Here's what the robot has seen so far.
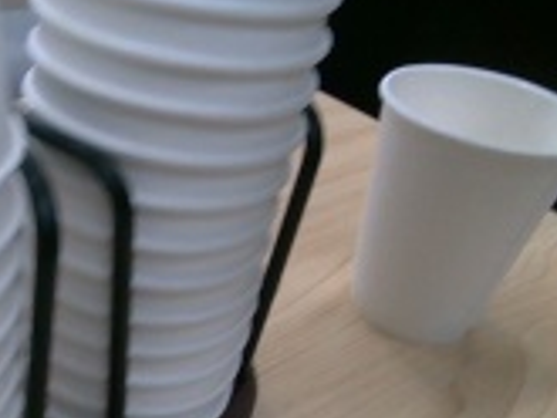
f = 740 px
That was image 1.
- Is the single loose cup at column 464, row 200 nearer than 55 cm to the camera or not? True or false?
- True.
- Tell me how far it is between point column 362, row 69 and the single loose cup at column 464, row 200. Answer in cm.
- About 117.9 cm.
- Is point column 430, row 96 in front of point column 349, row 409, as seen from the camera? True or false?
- False.
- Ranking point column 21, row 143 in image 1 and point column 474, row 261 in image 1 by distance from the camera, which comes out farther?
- Point column 474, row 261 in image 1.
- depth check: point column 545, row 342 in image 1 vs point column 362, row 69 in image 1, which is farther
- Point column 362, row 69 in image 1.
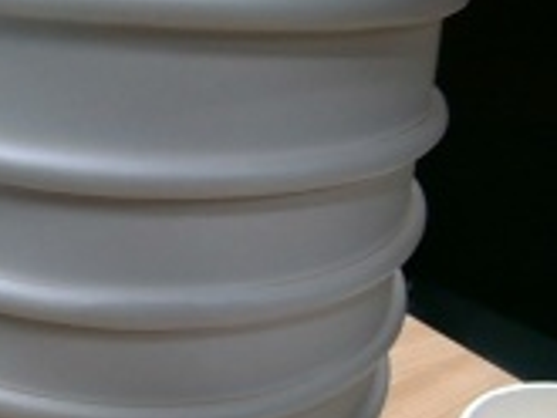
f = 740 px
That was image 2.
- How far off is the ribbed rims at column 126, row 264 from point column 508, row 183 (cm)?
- About 125.8 cm.
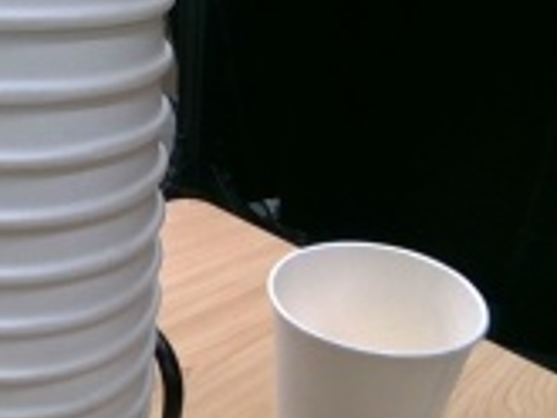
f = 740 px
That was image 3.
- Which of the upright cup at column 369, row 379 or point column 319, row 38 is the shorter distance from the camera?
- The upright cup at column 369, row 379.
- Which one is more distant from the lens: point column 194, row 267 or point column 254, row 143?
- Point column 254, row 143.
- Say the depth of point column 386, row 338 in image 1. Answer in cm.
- About 36.0 cm.
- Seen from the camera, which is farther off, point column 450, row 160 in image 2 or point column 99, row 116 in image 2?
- Point column 450, row 160 in image 2.
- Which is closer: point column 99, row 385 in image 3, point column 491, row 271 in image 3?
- Point column 99, row 385 in image 3.
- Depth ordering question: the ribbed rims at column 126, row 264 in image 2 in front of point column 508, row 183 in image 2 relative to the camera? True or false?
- True.
